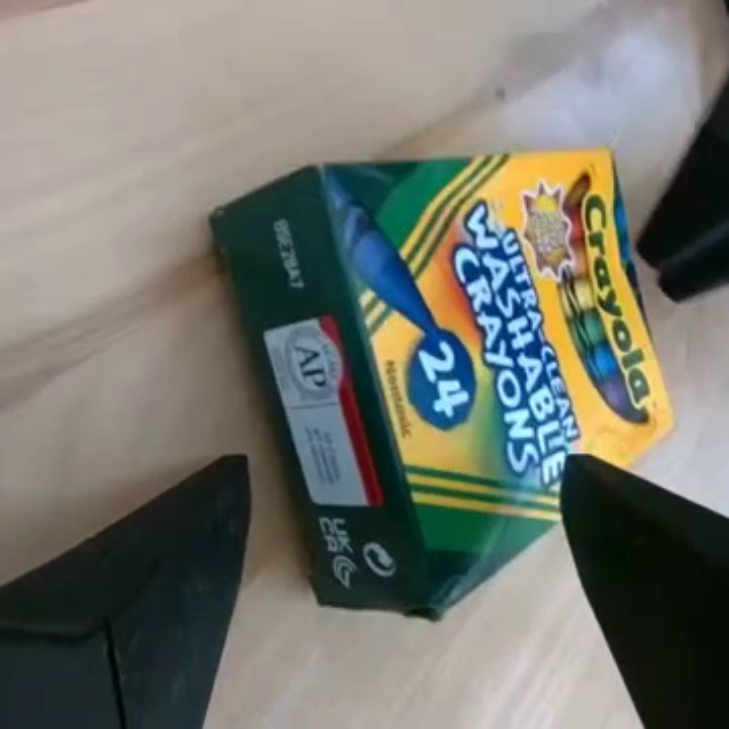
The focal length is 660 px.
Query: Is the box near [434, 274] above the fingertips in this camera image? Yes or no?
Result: yes
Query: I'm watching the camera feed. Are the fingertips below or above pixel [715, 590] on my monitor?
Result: above
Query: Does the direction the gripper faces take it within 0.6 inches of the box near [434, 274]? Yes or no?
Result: no
